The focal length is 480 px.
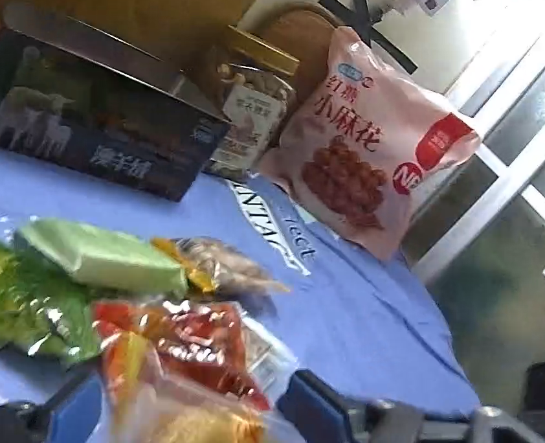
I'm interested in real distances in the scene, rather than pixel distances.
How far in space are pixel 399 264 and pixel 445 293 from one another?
0.120 metres

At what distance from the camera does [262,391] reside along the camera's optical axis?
0.877ft

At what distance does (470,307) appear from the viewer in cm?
70.7

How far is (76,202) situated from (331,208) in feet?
1.207

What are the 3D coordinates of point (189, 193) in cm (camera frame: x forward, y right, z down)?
(44.8, -7.7, -2.6)

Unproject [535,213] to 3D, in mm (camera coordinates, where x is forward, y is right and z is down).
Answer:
(665, 407, -21)

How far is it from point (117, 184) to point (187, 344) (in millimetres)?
175

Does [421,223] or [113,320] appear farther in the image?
[421,223]

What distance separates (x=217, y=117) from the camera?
382 millimetres

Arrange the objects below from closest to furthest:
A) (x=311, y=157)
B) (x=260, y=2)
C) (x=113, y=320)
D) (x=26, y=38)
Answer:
(x=113, y=320)
(x=26, y=38)
(x=260, y=2)
(x=311, y=157)

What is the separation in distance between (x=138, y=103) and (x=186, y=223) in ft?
0.363

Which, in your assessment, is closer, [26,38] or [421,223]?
[26,38]

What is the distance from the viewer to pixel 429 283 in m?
0.749

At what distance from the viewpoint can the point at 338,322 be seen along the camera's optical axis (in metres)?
0.427

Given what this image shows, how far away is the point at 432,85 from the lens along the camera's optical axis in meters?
0.768

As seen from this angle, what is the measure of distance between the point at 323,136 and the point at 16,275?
1.475ft

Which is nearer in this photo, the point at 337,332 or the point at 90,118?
the point at 90,118

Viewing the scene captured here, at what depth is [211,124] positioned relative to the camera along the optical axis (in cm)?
38.4

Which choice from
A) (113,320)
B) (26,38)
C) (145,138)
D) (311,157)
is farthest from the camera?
(311,157)

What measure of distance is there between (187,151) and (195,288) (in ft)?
0.447

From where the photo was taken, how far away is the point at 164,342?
24.2 centimetres

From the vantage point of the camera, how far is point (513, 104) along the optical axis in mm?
752

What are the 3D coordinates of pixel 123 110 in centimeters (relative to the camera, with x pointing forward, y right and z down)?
(33.6, -10.7, -8.3)
